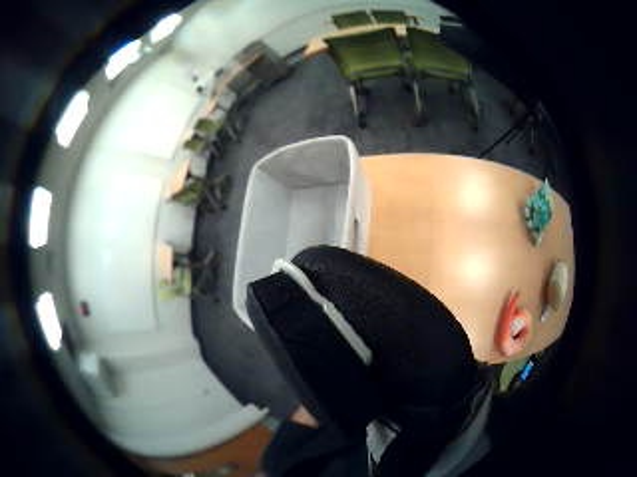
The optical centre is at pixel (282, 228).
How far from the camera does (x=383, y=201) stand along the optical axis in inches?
11.84

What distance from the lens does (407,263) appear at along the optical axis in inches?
9.99

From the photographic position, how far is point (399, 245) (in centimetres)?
26.9

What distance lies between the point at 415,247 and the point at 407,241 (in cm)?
2.1

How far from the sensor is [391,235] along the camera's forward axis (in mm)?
282

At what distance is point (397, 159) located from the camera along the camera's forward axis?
0.291 meters

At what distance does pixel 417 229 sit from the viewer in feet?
0.823

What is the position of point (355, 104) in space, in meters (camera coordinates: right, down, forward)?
(0.533, -0.918, 0.868)

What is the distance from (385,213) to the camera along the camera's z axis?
29.5cm

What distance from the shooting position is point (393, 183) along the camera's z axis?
29.1 centimetres

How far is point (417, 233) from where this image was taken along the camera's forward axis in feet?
0.820

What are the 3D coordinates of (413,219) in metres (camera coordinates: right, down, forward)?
(0.268, -0.018, 0.258)

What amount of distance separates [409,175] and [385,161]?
66 millimetres

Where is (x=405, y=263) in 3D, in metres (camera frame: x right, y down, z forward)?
(0.247, 0.072, 0.256)

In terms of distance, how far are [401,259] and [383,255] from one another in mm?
39
